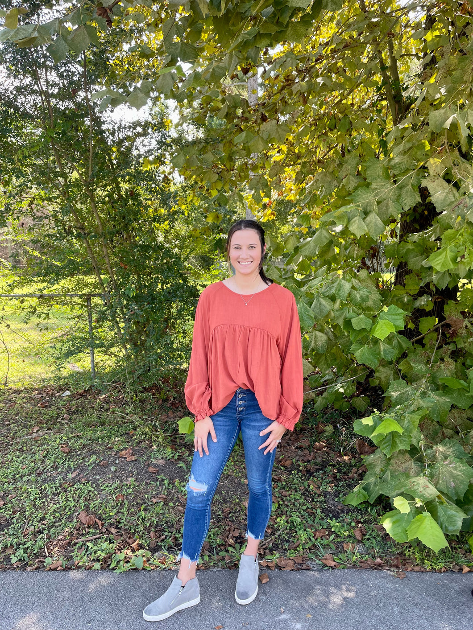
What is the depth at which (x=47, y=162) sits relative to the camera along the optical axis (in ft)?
12.6

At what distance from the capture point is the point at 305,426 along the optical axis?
4.19m

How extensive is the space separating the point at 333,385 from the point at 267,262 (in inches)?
57.9

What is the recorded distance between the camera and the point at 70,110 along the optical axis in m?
3.78

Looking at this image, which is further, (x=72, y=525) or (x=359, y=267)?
(x=359, y=267)

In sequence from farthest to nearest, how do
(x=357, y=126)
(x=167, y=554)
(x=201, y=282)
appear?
(x=201, y=282) > (x=357, y=126) > (x=167, y=554)

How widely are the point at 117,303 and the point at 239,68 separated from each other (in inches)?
90.1

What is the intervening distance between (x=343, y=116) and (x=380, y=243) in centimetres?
113

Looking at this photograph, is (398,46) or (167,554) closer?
(167,554)

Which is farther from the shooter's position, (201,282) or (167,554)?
(201,282)

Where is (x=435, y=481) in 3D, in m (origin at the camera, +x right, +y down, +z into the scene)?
(1.11, 0.93, 2.34)

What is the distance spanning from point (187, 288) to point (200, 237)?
674mm

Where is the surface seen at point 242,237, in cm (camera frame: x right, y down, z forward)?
(3, -38, 207)

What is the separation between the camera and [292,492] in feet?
10.5

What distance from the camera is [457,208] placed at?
211 cm

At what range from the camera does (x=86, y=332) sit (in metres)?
4.30

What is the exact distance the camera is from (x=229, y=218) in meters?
5.40

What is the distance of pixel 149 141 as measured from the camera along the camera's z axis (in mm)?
4012

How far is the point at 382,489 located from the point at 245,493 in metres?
1.01

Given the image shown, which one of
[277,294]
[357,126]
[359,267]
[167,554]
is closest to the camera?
[277,294]

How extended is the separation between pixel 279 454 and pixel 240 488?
629 mm

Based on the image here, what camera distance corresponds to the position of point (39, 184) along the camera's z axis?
3.85m

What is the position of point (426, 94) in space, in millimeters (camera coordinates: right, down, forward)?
(1176, -1366, 2607)
